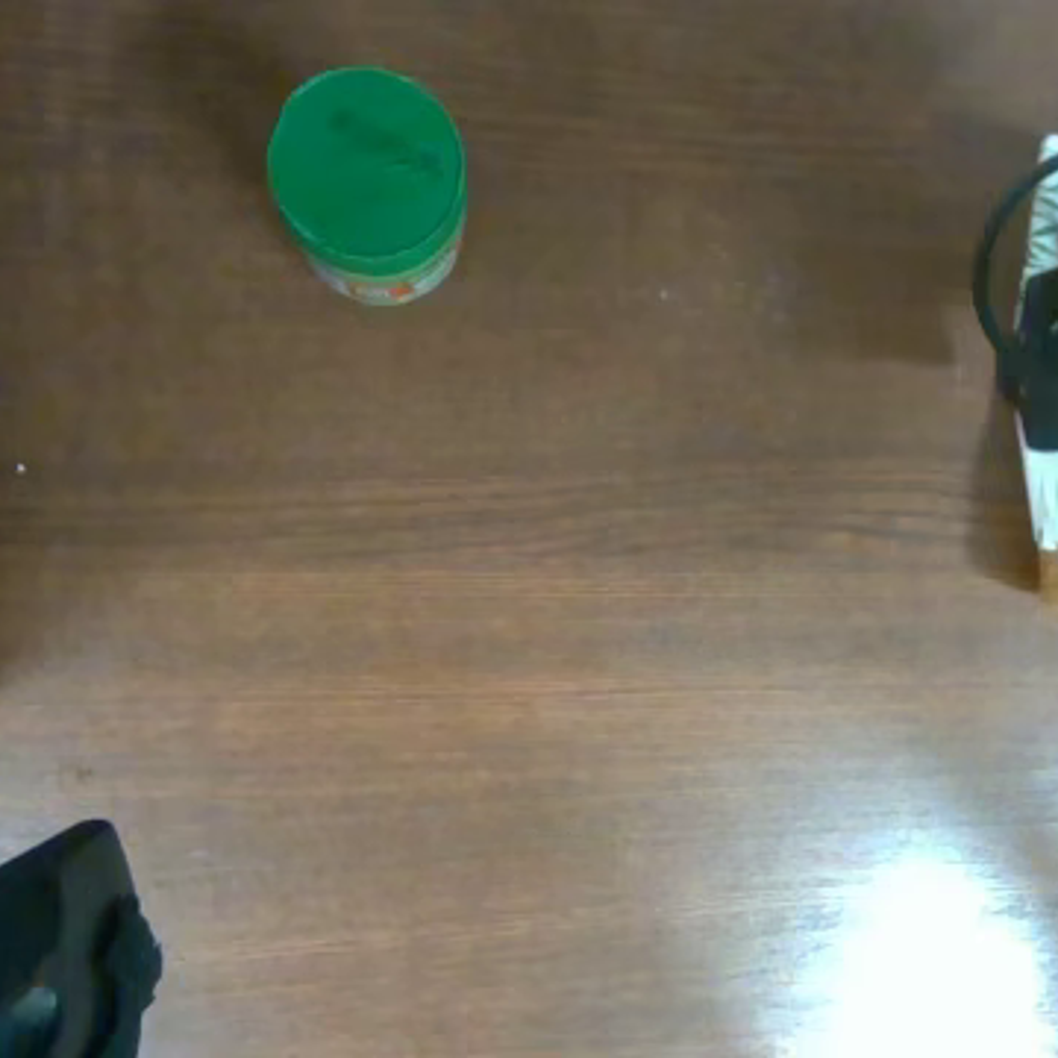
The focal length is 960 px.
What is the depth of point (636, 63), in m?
0.420
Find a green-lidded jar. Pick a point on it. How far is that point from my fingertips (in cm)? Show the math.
Where the fingertips would meet: at (601, 868), depth ≈ 9.5 cm
Green-lidded jar: at (362, 148), depth ≈ 32.2 cm
Ahead = object depth - fingertip depth = 32.2 - 9.5 = 22.7 cm
Right of the fingertips ≈ -8.3 cm
Down from the fingertips ≈ -16.3 cm
Total distance = sqrt(ahead^2 + right^2 + down^2) = sqrt(22.7^2 + (-8.3)^2 + (-16.3)^2) = 29.2 cm
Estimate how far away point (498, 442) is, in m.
0.417
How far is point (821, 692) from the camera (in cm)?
44.5
